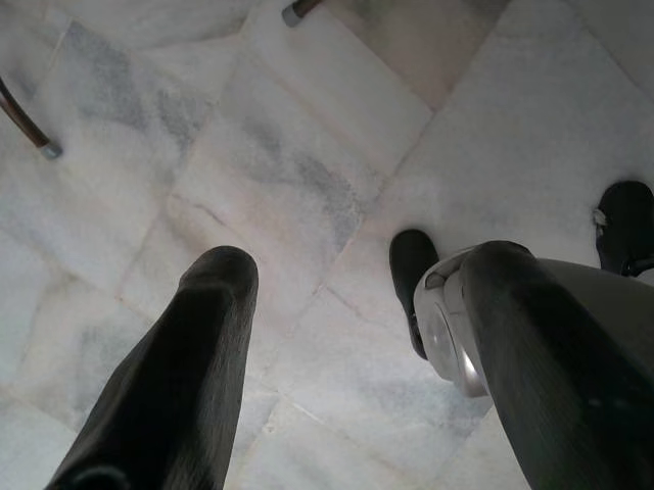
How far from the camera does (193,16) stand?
23.71 inches

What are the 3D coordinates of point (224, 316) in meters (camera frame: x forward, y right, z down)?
(0.072, -0.018, 0.012)

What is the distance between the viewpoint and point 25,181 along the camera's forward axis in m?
0.65

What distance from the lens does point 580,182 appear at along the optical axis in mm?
571

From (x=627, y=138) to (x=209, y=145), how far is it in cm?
57.9

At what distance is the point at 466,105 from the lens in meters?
0.58

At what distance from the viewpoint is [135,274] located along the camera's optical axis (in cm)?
65.5

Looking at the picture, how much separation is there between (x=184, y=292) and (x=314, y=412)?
621mm

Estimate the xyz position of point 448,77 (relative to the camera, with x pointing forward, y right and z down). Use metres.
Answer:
(0.577, 0.162, -0.231)

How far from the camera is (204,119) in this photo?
61.5cm

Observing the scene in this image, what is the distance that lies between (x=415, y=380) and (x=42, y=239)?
0.62m

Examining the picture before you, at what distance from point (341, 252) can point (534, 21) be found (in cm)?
40.8

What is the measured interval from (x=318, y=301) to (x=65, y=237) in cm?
41.3

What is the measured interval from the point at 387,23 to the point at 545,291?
1.945 feet

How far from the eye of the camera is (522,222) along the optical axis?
23.01 inches

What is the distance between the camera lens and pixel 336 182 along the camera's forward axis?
1.981 ft

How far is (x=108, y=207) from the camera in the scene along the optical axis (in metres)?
0.65

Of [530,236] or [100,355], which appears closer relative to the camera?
[530,236]

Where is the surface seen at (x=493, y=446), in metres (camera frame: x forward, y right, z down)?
(0.623, 0.241, 0.301)

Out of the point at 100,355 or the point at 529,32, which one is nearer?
the point at 529,32
